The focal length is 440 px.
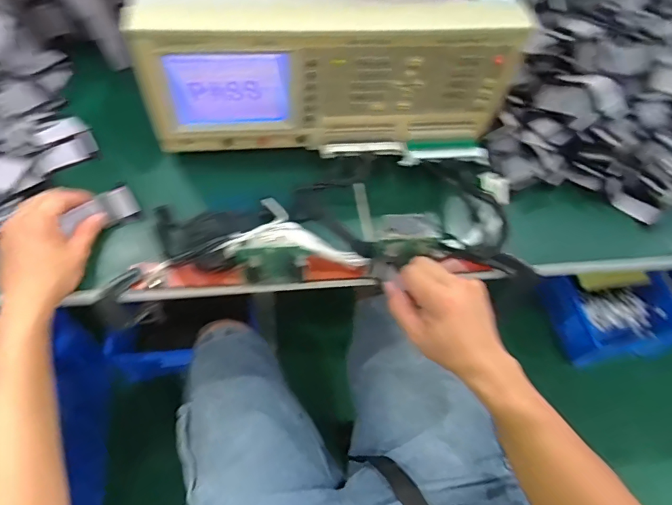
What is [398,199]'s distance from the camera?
2.075 ft

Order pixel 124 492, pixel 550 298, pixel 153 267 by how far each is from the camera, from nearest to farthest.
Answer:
1. pixel 153 267
2. pixel 124 492
3. pixel 550 298

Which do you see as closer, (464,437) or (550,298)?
(464,437)

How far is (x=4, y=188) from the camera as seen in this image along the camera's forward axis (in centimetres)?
48.3

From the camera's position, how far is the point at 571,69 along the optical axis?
606mm

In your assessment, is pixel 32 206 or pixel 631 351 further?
pixel 631 351

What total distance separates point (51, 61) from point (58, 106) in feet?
0.33

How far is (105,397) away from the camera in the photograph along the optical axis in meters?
0.99

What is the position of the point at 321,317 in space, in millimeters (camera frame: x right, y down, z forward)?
(-43, 192, 1316)

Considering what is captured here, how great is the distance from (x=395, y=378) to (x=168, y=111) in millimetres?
434

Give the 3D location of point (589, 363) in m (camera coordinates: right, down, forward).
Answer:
(0.729, 0.320, 1.301)

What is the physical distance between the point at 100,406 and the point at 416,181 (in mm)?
861

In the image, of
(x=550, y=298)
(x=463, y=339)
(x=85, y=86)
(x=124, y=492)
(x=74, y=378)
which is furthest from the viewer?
(x=550, y=298)

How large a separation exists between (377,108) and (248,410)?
0.43 m

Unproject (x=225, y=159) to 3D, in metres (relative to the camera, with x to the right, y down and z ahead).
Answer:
(-0.147, -0.124, 0.590)

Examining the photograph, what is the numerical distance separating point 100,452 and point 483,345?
93.9 cm

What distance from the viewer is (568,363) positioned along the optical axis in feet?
4.40

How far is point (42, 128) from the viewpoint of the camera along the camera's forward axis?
560 mm

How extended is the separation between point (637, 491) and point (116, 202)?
1690mm

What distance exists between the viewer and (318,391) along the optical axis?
131.8cm

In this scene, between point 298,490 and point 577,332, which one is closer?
point 298,490

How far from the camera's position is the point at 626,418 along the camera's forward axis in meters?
1.36

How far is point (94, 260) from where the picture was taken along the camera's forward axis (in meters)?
0.51
